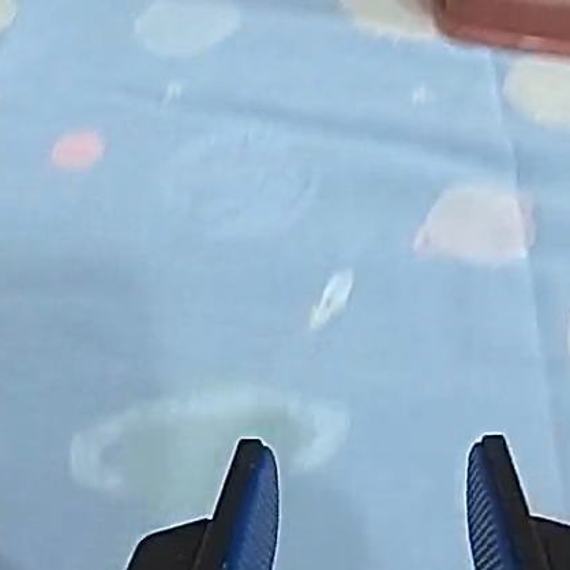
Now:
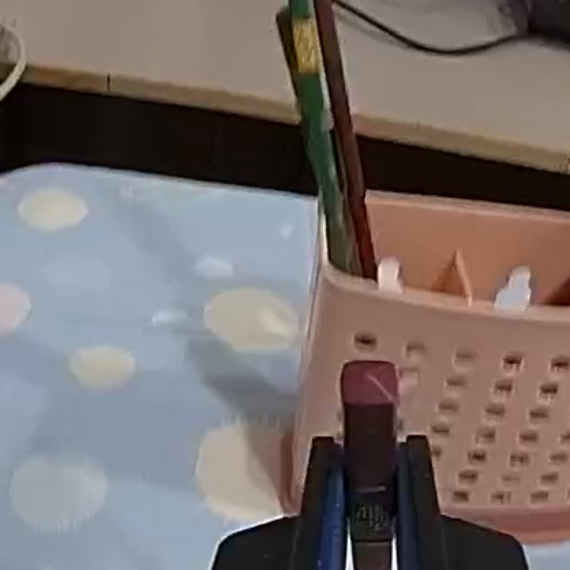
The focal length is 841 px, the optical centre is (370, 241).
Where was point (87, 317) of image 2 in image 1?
out of view
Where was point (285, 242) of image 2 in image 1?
out of view
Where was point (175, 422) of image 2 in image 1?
out of view
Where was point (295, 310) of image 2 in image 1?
out of view
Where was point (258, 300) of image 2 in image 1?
out of view
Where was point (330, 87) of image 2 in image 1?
out of view
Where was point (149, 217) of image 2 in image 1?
out of view
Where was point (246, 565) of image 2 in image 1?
on the gripper
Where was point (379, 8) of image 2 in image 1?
out of view
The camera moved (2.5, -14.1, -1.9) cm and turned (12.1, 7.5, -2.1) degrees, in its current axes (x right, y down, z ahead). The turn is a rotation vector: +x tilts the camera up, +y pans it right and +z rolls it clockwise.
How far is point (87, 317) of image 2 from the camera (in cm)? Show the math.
Match in image 1: out of view, so can't triangulate
Estimated depth ≈ 45.5 cm
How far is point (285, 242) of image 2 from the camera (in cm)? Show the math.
Match in image 1: out of view, so can't triangulate
Estimated depth ≈ 54.5 cm
